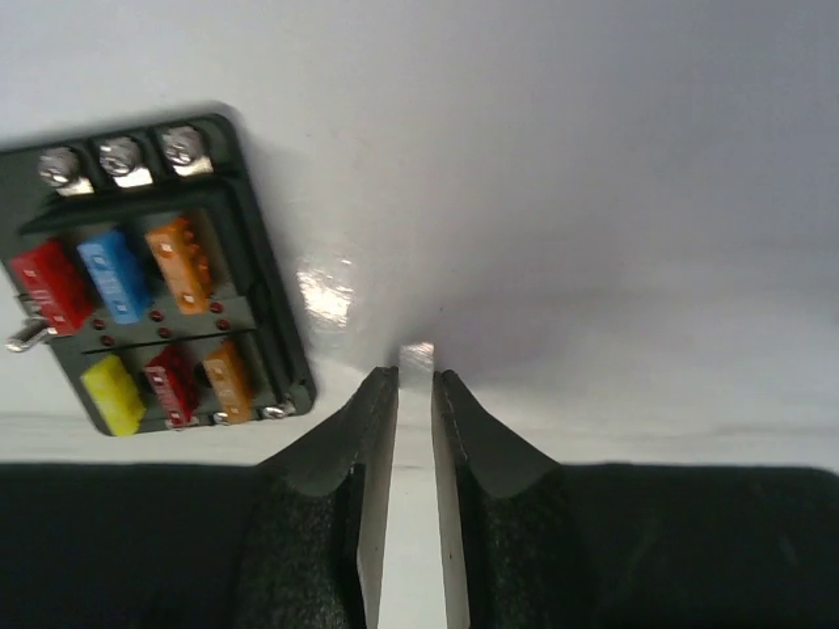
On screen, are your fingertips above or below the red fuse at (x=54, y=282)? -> Below.
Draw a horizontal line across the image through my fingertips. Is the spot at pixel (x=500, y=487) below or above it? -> Below.
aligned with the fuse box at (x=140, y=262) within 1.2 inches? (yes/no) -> No.
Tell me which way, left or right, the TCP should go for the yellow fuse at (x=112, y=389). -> Left.
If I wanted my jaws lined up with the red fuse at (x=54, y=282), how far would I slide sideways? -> 0.075 metres left.
